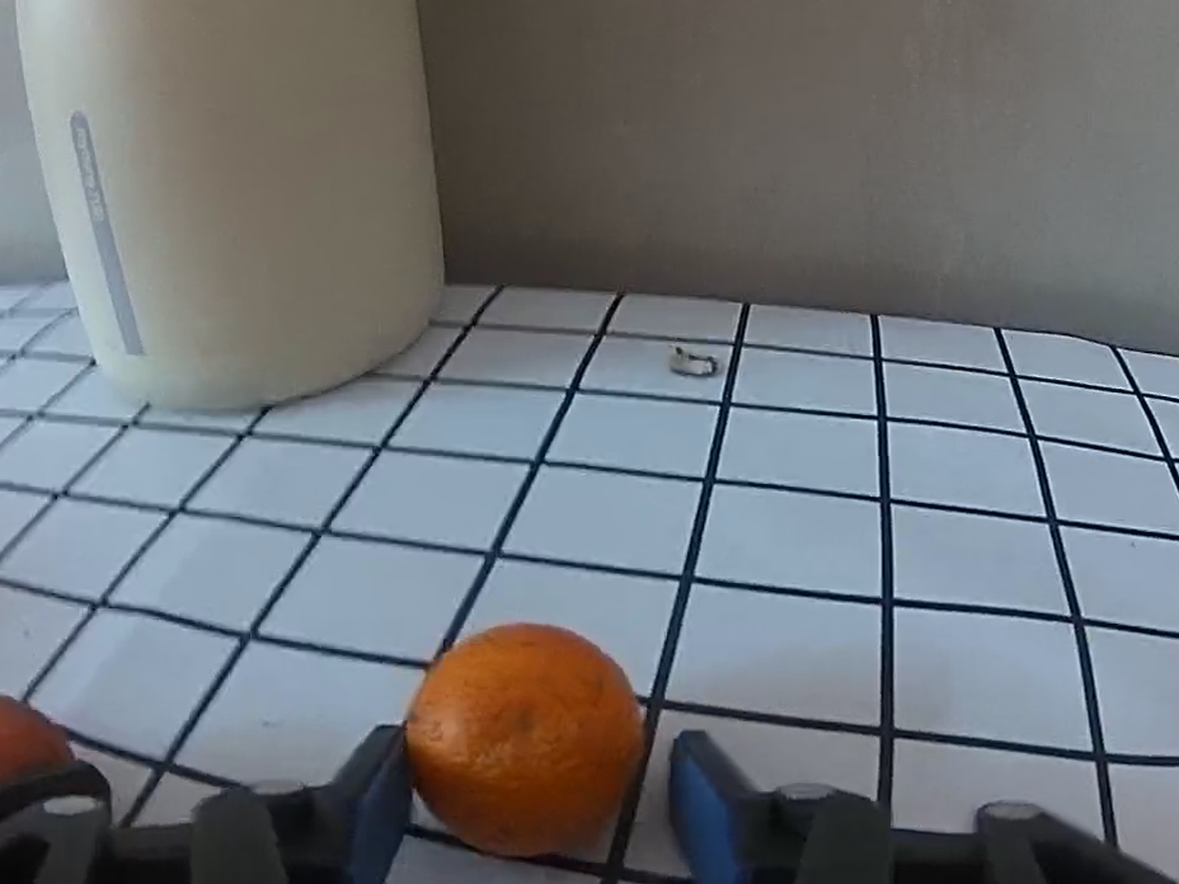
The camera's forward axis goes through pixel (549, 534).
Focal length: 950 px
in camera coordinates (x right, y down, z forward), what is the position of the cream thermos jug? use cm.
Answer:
(-9.0, -12.9, 23.4)
